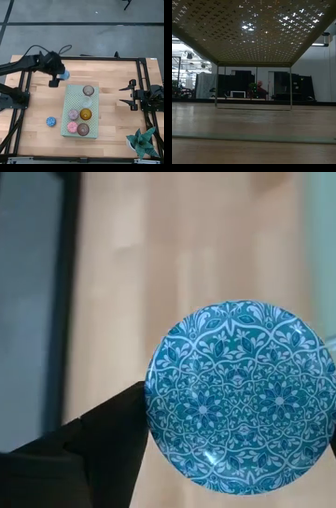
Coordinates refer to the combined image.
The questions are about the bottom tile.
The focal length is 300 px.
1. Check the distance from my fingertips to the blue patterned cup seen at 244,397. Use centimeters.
2.2 centimeters
